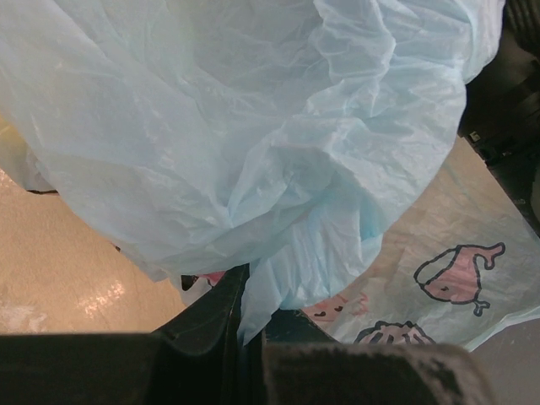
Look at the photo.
- Which one is closer to the lens, pixel (8, 387) or pixel (523, 363), in this image?
= pixel (8, 387)
- Is the camera more than 1 centimeter away from pixel (117, 339)? Return a boolean.
= true
- Which sits in front relative to the camera, pixel (56, 298) or pixel (528, 349)?
= pixel (56, 298)
- How far do you reckon pixel (117, 339) is from pixel (101, 331) in centimetres? No need to be exact. Leave out the unit.
= 26
- distance from camera to pixel (101, 331) in centimetres? No need to be exact. Leave out the unit.
= 26
- distance camera pixel (97, 291)
Give it in centimetres. No need to be exact. Leave out the unit.
= 25
- what's the real distance pixel (56, 298) to pixel (528, 349)
Give it in centimetres. No need to be exact. Leave out the unit.
= 50
